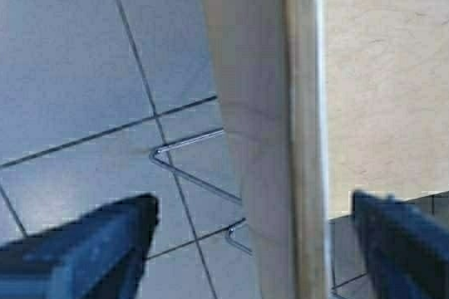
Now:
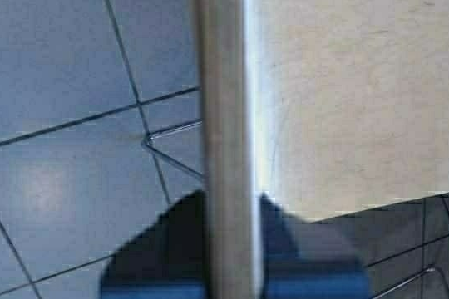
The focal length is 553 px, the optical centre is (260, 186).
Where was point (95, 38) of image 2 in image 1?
[115, 53]
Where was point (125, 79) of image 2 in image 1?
[144, 91]
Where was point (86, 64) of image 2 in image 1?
[107, 78]
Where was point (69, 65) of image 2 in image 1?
[91, 79]
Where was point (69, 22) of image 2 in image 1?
[91, 39]
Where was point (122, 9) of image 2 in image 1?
[141, 25]
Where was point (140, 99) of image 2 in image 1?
[157, 111]
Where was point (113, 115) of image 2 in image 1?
[133, 126]
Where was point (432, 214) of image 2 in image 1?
[440, 214]
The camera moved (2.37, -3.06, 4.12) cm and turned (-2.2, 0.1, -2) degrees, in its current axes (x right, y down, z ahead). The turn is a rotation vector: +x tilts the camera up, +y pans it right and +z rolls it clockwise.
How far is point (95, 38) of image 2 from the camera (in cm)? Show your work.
Same point in image 1: (115, 53)
Lens distortion: small
Corrected for the turn = (115, 53) rotated by (2.2, -0.1, 2) degrees = (118, 25)
Parallax in x = 118 − 95 = 23 px
Pixels from centre = 118 − 260 = -142 px
Depth = (focal length × move right − pixels from centre × move ahead) / parallax = (553 × 2.37 − (-142) × 4.12) / 23 = (1310.61 − (-585.04)) / 23 = 1895.65 / 23 = 82.4 cm
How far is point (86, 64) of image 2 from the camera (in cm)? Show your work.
Same point in image 1: (107, 78)
Lens distortion: small
Corrected for the turn = (107, 78) rotated by (2.2, -0.1, 2) degrees = (109, 50)
Parallax in x = 109 − 86 = 23 px
Pixels from centre = 109 − 260 = -151 px
Depth = (focal length × move right − pixels from centre × move ahead) / parallax = (553 × 2.37 − (-151) × 4.12) / 23 = (1310.61 − (-622.12)) / 23 = 1932.73 / 23 = 84.0 cm
